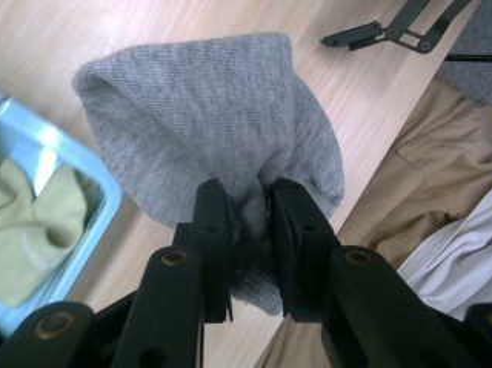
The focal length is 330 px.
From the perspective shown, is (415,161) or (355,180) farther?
(415,161)

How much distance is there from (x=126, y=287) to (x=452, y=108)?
1.288ft

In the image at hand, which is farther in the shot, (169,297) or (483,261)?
(483,261)

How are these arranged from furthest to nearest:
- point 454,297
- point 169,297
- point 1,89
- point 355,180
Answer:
1. point 454,297
2. point 355,180
3. point 1,89
4. point 169,297

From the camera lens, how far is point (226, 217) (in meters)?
0.086

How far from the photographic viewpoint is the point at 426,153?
37.7cm

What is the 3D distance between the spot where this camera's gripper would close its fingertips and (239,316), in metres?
0.197

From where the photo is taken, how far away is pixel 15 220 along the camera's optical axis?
210mm

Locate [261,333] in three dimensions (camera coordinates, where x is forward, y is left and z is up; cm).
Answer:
(28.9, -1.3, -12.9)

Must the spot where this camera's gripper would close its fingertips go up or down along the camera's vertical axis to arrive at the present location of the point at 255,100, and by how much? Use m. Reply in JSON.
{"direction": "up", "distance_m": 0.032}

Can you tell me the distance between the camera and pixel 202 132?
0.100 m

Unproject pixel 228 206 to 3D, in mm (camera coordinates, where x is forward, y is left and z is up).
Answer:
(93, 5, -6)

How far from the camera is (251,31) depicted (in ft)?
0.801

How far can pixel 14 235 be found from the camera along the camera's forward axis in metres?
0.206

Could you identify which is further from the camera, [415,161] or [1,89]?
[415,161]

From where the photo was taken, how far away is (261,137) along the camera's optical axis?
0.104m

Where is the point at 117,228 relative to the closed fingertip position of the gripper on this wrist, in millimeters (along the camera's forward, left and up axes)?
(125, 94, -26)

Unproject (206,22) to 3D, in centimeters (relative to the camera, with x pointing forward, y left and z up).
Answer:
(23.4, 2.8, 11.5)

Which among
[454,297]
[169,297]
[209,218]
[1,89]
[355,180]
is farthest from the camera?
[454,297]

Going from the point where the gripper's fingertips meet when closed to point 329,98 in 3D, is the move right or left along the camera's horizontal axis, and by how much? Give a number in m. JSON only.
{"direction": "right", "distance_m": 0.066}

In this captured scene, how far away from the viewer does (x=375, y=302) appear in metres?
0.060

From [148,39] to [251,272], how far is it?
19.0cm

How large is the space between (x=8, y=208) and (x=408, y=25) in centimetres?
28.9

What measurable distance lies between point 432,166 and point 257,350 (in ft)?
0.873

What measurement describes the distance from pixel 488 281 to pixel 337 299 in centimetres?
38.1

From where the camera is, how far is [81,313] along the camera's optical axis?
0.183ft

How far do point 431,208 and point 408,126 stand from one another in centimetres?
9.5
